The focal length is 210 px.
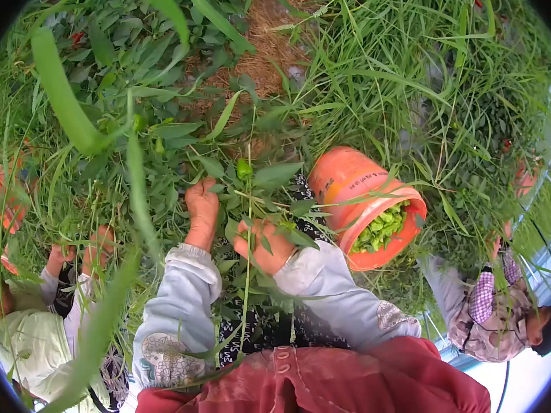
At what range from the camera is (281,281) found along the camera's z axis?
1.011ft

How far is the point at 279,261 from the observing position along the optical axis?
1.037 ft

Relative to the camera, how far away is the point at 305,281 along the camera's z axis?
11.52 inches

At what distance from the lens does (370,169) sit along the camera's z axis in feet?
1.905

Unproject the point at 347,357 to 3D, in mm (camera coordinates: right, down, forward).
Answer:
(86, 183, 196)

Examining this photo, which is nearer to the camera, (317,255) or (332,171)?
(317,255)

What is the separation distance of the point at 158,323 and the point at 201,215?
19.0cm

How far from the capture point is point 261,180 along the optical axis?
32.1 centimetres

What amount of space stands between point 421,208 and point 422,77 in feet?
1.487

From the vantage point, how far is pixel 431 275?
85.3cm

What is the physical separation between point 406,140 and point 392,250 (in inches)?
17.00

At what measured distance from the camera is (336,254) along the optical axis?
336mm

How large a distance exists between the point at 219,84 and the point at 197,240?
44.8 centimetres

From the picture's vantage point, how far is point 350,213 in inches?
21.31

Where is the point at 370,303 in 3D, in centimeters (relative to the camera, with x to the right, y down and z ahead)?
(14.3, 14.7, 27.3)

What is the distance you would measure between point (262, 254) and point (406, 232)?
58.5 centimetres

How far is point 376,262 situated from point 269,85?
67.7cm

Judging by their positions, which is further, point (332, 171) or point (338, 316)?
point (332, 171)

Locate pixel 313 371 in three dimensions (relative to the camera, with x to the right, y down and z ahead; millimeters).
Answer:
(40, 179, 176)

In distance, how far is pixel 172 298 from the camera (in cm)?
26.5
